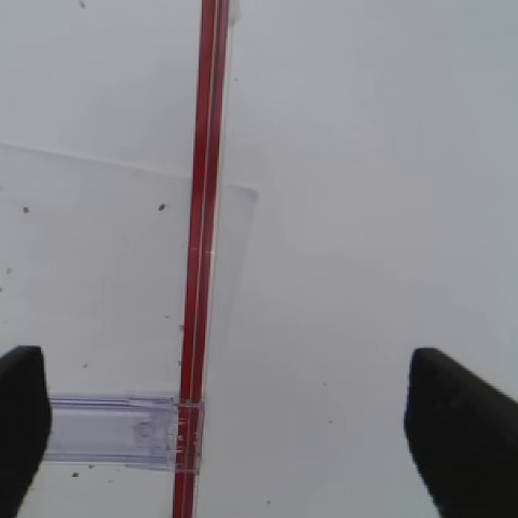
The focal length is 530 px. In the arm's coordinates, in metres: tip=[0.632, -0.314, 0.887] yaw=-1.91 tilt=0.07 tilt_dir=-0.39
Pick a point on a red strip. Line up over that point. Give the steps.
Red strip: at (219, 18)
Going straight down, the gripper lands at: (225, 236)
Offset right in the image ≈ -0.002 m
Offset up in the image ≈ 0.088 m
Image right, in the arm's axes = (cos(yaw), sin(yaw)) = (cos(-1.91), sin(-1.91)) = (-0.333, -0.943)
Image up, in the arm's axes = (-sin(yaw), cos(yaw)) = (0.943, -0.333)
Move = offset right × image right + offset up × image up = -0.002 × (-0.333, -0.943) + 0.088 × (0.943, -0.333) = (0.084, -0.027) m
Goal = tip + move = (0.632, -0.314) + (0.084, -0.027) = (0.716, -0.341) m
Distance to move = √(0.084² + (-0.027)²) = 0.088 m
Lined up before moving (within 0.02 m)? 0.088 ≥ 0.02, so no
